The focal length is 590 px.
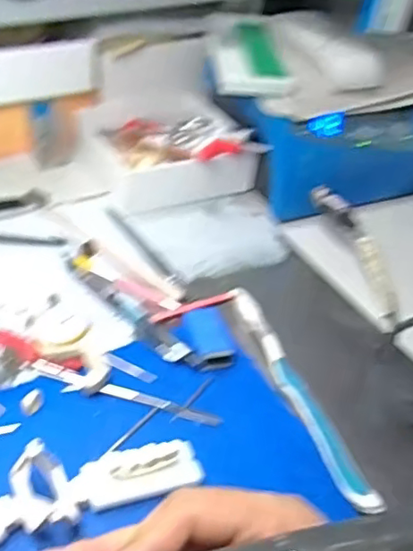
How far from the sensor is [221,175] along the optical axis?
0.532 meters

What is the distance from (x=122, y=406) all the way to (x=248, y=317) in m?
0.113

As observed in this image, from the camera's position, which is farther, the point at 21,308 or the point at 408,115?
the point at 408,115

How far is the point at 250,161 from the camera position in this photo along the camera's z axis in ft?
1.784

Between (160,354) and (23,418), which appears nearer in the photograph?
(23,418)

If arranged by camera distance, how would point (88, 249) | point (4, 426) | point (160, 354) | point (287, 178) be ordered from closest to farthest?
point (4, 426), point (160, 354), point (88, 249), point (287, 178)

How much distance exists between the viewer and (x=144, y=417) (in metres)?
0.348

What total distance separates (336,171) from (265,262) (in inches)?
4.31

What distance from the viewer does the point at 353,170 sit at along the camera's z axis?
0.554m

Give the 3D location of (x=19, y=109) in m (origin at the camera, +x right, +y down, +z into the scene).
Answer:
(-0.173, -0.149, 0.557)

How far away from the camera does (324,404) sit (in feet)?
1.231

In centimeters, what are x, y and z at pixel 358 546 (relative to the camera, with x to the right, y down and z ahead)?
(5.1, 9.1, 19.1)

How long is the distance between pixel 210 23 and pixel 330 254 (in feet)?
0.859

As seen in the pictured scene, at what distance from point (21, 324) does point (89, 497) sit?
0.149 m

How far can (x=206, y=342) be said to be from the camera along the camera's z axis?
0.390 meters

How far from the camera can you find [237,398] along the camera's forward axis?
36.7cm

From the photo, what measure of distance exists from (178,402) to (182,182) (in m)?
0.223

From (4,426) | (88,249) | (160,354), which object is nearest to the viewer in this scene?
(4,426)

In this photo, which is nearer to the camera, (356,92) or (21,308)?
(21,308)

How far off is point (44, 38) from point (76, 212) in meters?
0.169

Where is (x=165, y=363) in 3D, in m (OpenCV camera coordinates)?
(-0.027, 0.058, 0.384)

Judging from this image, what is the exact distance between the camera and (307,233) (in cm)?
51.8

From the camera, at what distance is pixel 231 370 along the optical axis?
38.4cm
